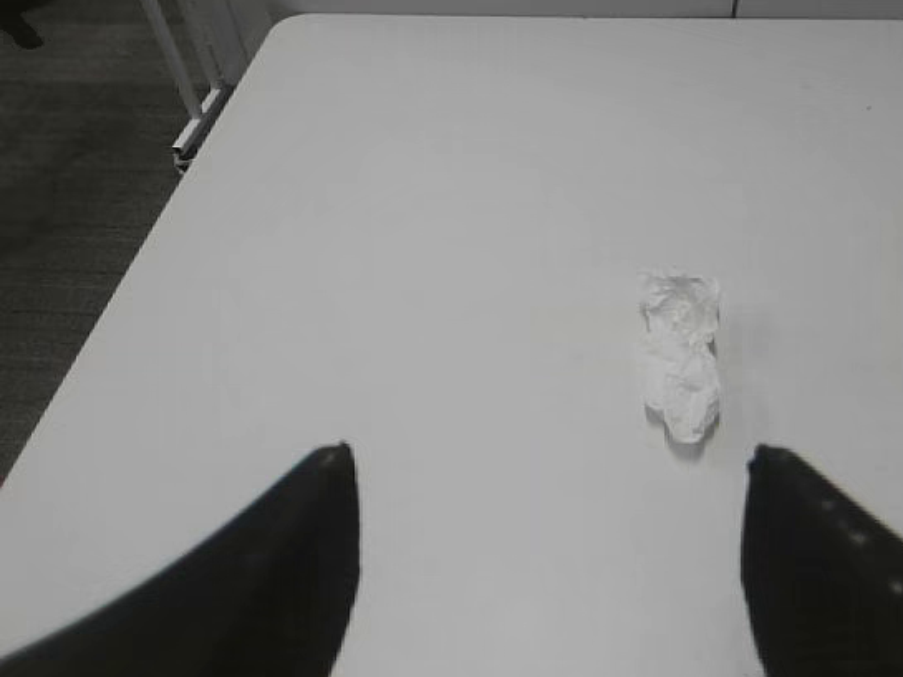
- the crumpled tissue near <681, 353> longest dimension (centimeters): 9
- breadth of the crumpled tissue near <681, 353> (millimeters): 36
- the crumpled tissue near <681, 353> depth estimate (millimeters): 412
